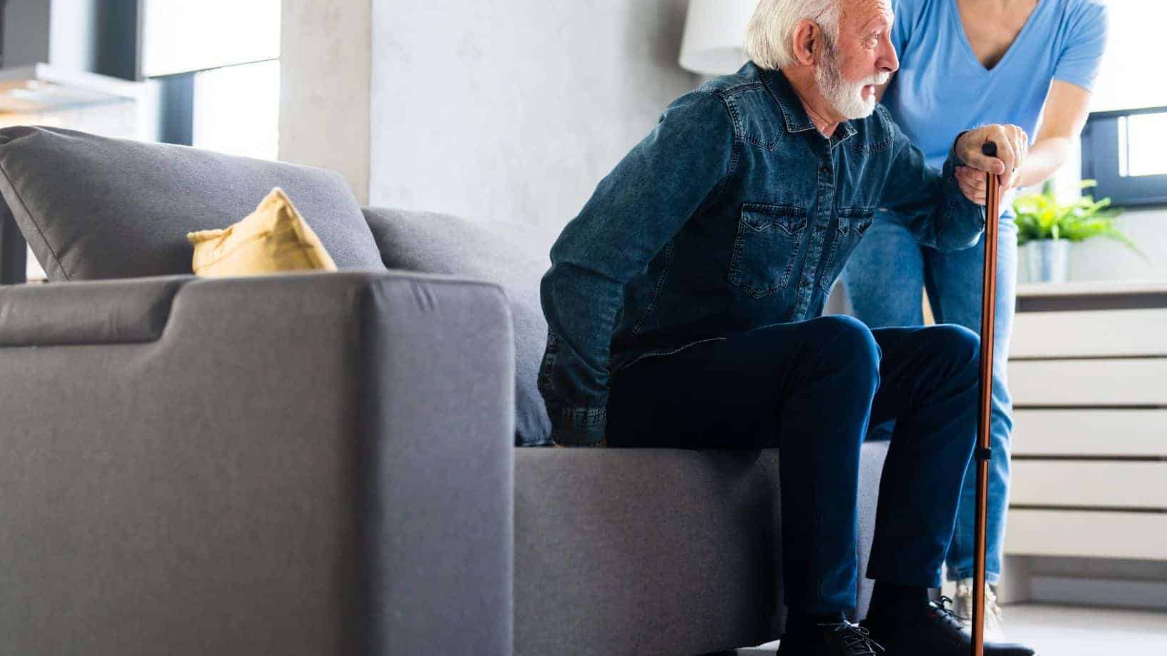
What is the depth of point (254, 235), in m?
1.620
